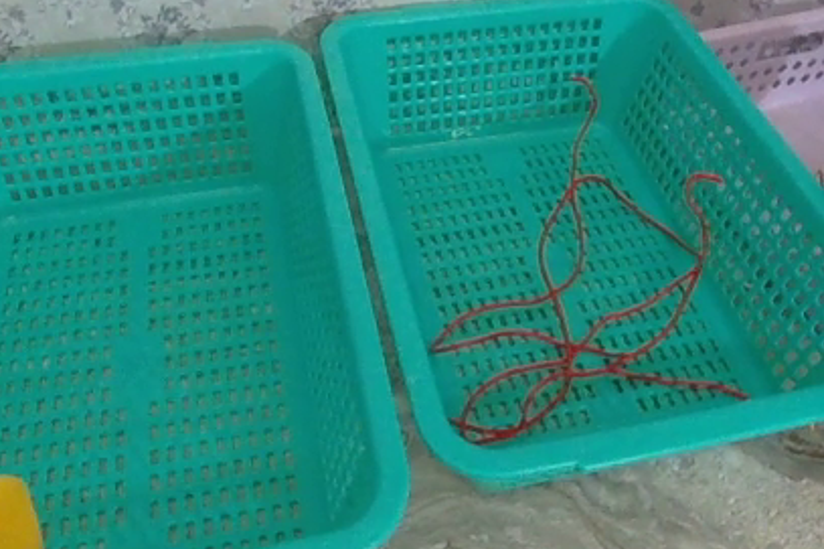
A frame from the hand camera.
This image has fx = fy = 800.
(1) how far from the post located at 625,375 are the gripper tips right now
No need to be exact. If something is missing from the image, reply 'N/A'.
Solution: N/A
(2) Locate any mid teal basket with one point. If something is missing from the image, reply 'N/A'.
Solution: 776,244
